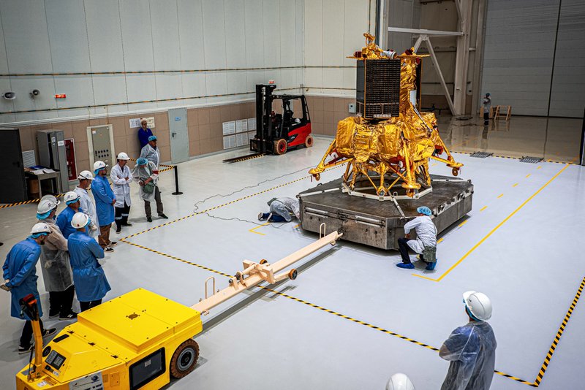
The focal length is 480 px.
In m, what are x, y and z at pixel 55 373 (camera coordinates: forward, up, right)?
(4.66, -1.72, -2.29)

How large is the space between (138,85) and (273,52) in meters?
7.05

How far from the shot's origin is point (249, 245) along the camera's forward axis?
9570 millimetres

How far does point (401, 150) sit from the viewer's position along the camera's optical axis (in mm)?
9969

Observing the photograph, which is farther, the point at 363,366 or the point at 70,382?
the point at 363,366

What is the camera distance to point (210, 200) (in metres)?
12.7

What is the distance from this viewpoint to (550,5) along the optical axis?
2664 cm

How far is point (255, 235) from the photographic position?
1012 cm

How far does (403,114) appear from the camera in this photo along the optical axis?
34.5 ft

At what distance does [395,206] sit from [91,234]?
5.54 meters

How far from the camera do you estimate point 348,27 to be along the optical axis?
2088 centimetres

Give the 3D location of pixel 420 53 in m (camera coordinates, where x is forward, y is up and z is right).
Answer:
(30.11, 8.81, 7.94)

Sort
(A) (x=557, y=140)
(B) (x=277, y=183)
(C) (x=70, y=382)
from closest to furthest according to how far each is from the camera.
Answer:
(C) (x=70, y=382) < (B) (x=277, y=183) < (A) (x=557, y=140)

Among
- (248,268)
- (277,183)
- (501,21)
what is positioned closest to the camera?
(248,268)

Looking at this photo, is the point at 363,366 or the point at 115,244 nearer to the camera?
the point at 363,366

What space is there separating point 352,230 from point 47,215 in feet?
17.4

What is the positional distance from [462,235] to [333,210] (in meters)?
2.84

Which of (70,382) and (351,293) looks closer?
(70,382)

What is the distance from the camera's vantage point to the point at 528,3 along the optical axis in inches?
1076

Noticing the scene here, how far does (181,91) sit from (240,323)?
12.0 m

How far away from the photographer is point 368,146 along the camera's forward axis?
32.7ft

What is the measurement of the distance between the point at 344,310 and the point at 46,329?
13.5ft

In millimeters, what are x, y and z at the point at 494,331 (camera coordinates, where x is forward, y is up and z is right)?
(6434, -1814, 2689)
